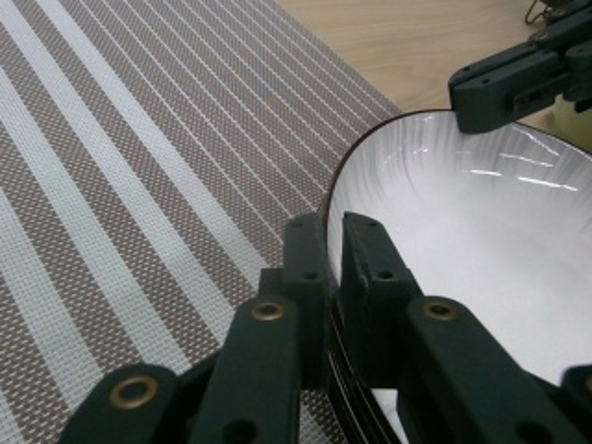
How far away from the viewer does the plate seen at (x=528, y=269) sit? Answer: Its depth is about 0.189 metres.
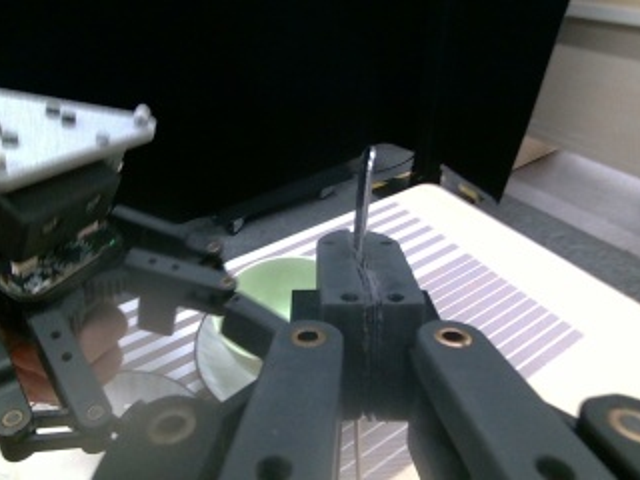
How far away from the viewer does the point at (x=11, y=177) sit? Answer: Its depth is about 0.135 metres.
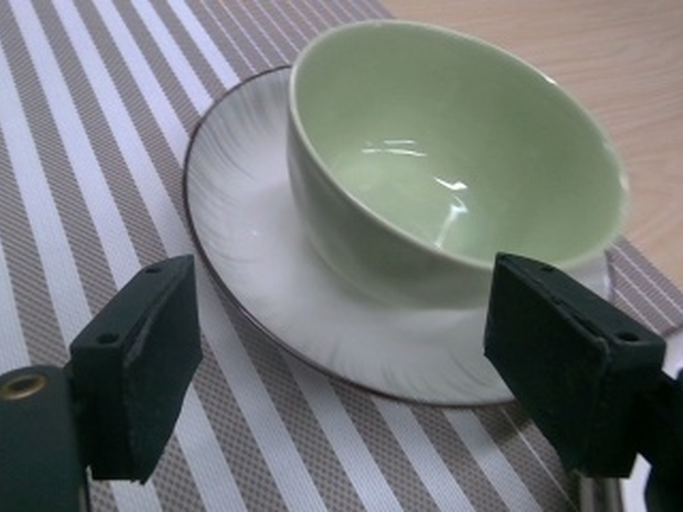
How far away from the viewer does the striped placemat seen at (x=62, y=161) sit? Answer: Its depth is about 0.197 metres.
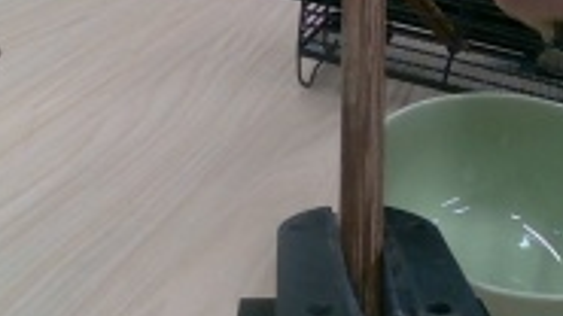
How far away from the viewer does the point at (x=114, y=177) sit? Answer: Its depth is about 0.377 metres.
